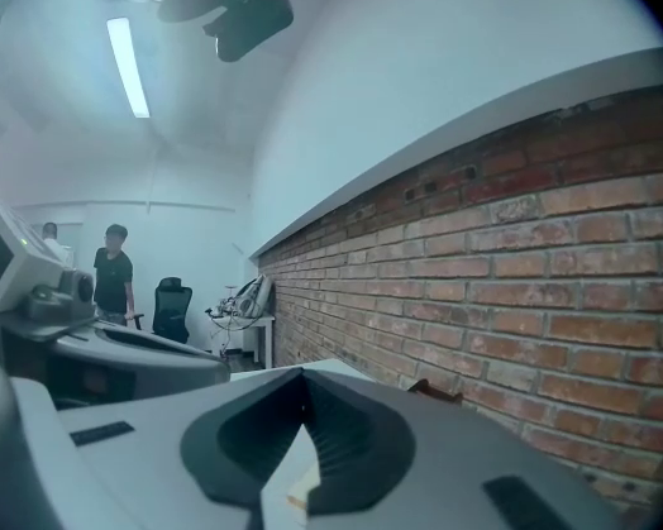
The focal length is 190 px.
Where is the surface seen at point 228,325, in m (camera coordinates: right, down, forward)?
(-0.850, 0.498, 1.397)

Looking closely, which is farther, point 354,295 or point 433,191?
point 354,295

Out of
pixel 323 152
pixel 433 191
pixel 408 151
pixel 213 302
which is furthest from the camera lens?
pixel 213 302

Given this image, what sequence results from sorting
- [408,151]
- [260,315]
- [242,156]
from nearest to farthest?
[408,151]
[260,315]
[242,156]

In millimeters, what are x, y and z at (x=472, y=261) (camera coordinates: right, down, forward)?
(335, -13, 406)

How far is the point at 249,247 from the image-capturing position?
218.0 centimetres

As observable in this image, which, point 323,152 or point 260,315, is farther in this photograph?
point 260,315

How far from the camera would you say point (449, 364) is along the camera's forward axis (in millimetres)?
414

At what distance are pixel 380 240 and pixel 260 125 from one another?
242.6cm

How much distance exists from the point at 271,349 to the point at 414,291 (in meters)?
1.529

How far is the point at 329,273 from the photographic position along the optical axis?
36.88 inches

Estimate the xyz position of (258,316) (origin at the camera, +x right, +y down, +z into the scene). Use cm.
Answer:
(-63.2, 45.0, 155.0)

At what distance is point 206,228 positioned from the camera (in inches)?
84.15

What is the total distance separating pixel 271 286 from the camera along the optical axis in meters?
1.628

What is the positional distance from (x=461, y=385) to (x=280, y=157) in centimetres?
158.9

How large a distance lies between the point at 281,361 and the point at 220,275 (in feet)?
4.647

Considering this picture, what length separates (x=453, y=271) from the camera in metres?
0.444

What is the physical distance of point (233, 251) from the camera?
2.301 m

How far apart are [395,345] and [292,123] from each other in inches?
54.39

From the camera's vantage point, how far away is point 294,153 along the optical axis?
3.447 feet

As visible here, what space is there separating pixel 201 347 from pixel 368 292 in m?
2.322

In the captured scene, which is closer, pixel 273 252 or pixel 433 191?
pixel 433 191

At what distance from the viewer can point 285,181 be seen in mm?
1154
